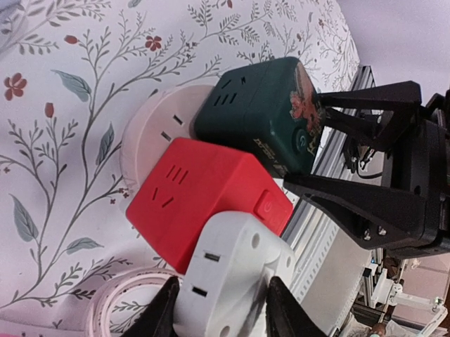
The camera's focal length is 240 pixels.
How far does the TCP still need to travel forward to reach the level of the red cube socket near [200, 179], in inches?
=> 1.2
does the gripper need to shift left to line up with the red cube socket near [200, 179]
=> yes
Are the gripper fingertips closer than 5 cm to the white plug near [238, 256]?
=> yes
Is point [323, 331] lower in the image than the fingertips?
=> yes
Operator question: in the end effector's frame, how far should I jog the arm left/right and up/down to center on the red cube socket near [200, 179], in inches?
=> 0.4 left, 1.4 up
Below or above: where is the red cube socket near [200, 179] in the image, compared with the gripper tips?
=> above
